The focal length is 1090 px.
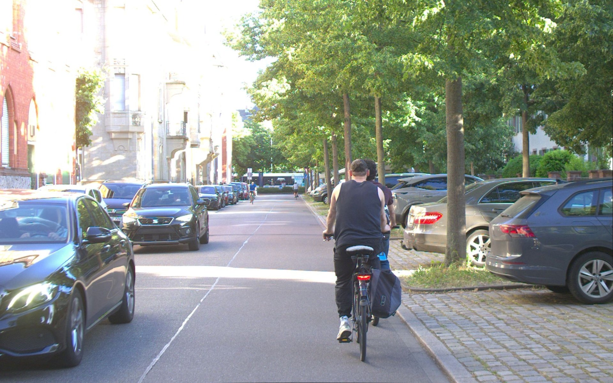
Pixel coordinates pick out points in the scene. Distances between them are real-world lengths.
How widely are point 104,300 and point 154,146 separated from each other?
169 ft

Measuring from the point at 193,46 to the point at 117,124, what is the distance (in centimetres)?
2220

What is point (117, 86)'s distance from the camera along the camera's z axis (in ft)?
193

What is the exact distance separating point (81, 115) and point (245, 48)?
6.93 metres

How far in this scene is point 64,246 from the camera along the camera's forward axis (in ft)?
31.8

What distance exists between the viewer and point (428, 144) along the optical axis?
60844 millimetres

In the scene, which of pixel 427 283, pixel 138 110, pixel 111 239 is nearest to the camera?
pixel 111 239

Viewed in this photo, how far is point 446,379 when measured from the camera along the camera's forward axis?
8.68m

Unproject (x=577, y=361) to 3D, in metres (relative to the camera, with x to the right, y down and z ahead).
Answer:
(2.25, 1.42, 9.01)

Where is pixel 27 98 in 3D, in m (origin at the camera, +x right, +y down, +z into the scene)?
(-8.17, -2.61, 32.29)

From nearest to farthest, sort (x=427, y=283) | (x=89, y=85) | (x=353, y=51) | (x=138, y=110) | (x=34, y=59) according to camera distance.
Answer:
(x=427, y=283)
(x=353, y=51)
(x=34, y=59)
(x=89, y=85)
(x=138, y=110)

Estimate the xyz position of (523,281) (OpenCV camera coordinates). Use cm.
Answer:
(256, 109, 1281)

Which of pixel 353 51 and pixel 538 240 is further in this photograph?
pixel 353 51

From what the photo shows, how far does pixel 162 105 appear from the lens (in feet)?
214

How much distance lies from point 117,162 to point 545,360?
5149 centimetres

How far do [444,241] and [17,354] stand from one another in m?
10.7

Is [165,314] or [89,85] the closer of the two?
[165,314]

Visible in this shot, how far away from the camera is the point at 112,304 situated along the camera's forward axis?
34.1 feet

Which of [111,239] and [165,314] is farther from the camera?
[165,314]

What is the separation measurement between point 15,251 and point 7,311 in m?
0.92

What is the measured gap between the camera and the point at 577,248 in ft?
41.3

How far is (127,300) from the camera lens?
11.2m

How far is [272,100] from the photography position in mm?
39343
